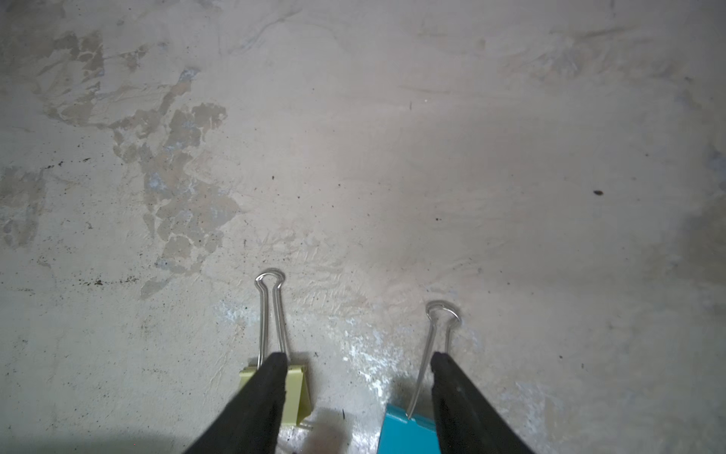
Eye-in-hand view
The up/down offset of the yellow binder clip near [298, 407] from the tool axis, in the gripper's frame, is 87 millimeters down.
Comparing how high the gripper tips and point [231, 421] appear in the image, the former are higher.
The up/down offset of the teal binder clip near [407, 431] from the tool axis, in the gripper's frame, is 84 millimeters down.
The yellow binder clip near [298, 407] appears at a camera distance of 168 millimeters.
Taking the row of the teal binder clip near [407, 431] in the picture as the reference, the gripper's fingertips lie above it.
